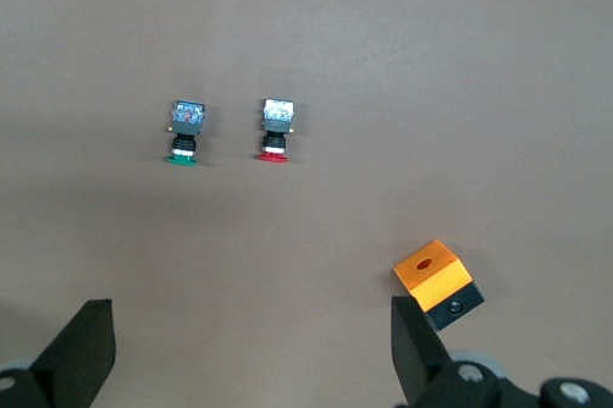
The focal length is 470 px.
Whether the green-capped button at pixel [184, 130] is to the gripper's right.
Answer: no
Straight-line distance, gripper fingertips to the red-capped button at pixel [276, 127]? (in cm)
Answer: Close to 42.4 cm.
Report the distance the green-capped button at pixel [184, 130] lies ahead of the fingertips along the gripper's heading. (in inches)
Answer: I'd say 16.5 in.
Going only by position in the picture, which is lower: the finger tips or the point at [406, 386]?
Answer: In the picture, the point at [406, 386] appears lower than the finger tips.
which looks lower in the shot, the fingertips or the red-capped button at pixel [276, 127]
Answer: The fingertips are lower in the shot.
